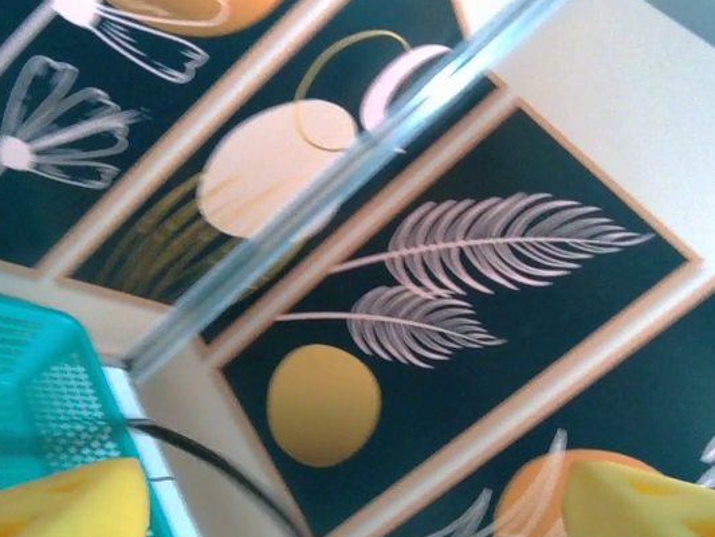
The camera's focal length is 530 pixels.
nearer the camera, the surface at <558, 336> or the surface at <223, 381>: The surface at <558, 336>
estimated depth of the surface at <683, 181>: 26 inches
viewer distance to the surface at <334, 53>: 26 inches
